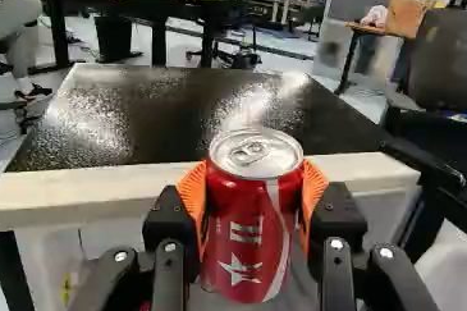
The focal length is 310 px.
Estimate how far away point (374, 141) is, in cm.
43.1
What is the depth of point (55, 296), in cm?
29.1
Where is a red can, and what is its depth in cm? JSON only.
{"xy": [255, 163], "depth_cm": 16.9}
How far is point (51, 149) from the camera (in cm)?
31.4
